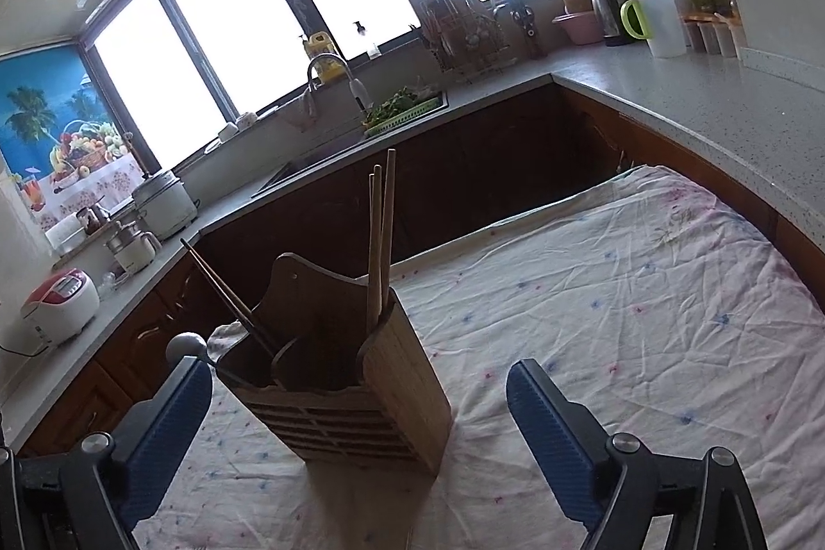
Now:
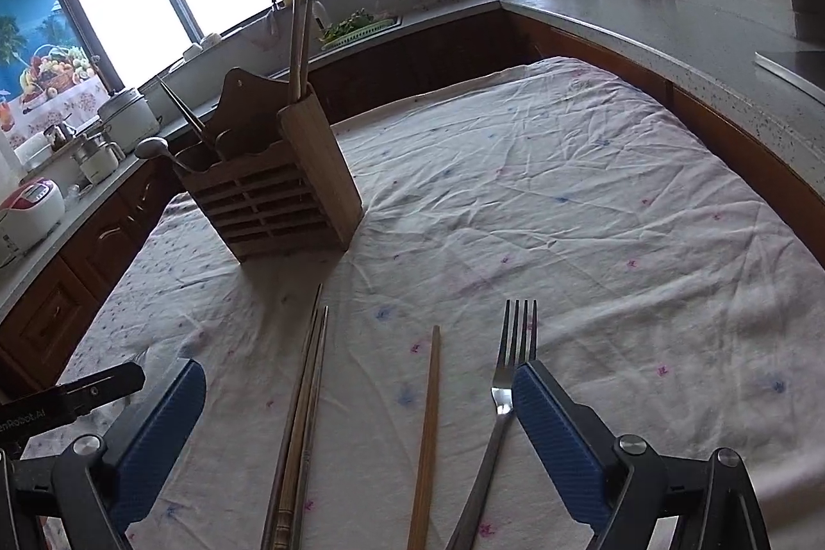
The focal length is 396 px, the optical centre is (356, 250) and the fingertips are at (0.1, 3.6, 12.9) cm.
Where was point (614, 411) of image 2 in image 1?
out of view
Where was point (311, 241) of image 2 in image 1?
[394, 465]
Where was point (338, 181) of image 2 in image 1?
[424, 398]
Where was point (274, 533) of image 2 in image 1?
out of view
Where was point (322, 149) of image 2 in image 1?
[407, 370]
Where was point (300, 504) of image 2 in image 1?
out of view
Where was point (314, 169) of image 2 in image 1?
[402, 407]
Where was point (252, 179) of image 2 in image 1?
[323, 413]
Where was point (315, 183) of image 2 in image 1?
[402, 421]
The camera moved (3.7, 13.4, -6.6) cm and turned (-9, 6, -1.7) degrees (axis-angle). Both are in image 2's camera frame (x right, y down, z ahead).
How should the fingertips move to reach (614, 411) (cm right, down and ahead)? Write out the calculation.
Same point in image 1: out of view, so can't triangulate
Depth by eye ≈ 15.3 cm
Right of the camera ≈ 12.7 cm
Down from the camera ≈ 7.9 cm
Offset = (right, down, depth) - fingertips = (12.7, 7.9, 15.3) - (0.1, 3.6, 12.9) = (12.6, 4.3, 2.4) cm
Would the fingertips close on that exact spot? no
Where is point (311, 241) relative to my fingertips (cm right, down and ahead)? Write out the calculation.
Same point in image 1: (394, 465)
Lens distortion: too large to triangulate
Depth by eye ≈ 37.0 cm
Right of the camera = (x - centre x) * depth / focal length = (311 - 356) * 37.0 / 396 = -4.2 cm
Down from the camera = (y - centre y) * depth / focal length = (241 - 250) * 37.0 / 396 = -0.8 cm
Offset = (right, down, depth) - fingertips = (-4.2, -0.8, 37.0) - (0.1, 3.6, 12.9) = (-4.3, -4.4, 24.1) cm
Would the fingertips close on that exact spot? no
